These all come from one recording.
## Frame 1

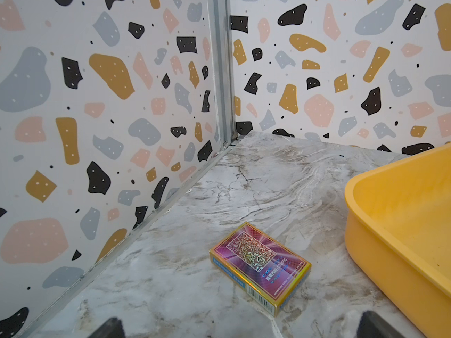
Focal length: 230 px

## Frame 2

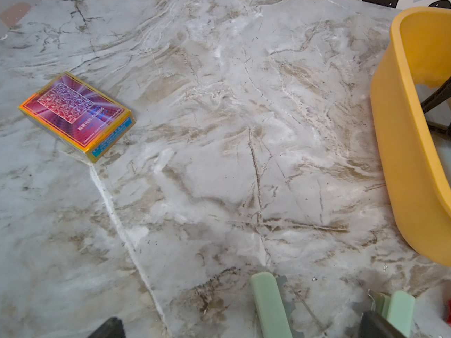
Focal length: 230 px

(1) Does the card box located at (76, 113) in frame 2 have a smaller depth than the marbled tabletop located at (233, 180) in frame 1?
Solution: Yep
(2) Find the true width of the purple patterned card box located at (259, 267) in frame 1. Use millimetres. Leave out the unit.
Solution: 59
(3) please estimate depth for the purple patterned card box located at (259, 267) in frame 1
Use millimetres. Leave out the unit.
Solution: 231
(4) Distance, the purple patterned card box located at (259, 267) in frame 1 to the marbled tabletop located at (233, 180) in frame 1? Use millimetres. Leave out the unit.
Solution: 186
